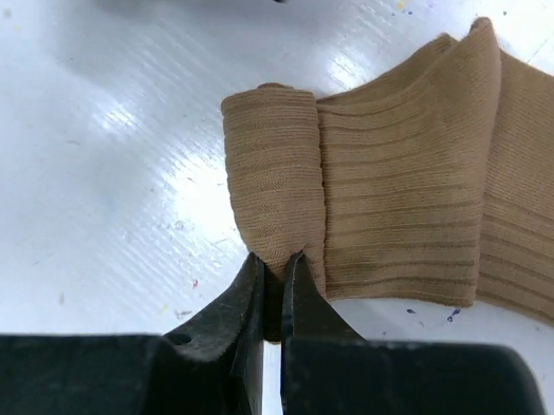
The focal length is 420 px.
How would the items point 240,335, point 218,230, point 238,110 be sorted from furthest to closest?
1. point 218,230
2. point 238,110
3. point 240,335

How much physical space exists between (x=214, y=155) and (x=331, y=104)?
0.164ft

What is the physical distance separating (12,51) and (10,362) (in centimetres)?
18.8

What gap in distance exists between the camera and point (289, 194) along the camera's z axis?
140 millimetres

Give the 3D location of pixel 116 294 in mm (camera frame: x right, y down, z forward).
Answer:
(-68, 37, 180)

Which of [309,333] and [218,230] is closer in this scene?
[309,333]

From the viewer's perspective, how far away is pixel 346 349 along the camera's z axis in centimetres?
3.3

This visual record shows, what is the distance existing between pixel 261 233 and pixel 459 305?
0.242 ft

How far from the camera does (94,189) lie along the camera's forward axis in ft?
0.582

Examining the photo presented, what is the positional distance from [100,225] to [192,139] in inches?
2.16

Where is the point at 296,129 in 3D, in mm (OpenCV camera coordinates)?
(7, -27, 142)

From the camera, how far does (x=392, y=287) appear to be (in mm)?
150

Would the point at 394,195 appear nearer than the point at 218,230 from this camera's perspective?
Yes

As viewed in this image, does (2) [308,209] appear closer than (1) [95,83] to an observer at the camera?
Yes

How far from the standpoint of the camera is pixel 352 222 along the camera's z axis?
0.494ft

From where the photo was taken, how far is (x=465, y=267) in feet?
0.453

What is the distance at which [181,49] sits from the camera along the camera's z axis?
165mm

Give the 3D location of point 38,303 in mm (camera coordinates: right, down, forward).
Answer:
(-106, 43, 188)

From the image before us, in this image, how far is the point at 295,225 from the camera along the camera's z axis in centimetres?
14.0

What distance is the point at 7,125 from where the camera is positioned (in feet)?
0.599

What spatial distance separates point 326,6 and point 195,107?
0.062 metres

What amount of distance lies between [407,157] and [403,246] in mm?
31

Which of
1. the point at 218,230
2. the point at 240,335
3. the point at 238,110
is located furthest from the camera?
the point at 218,230
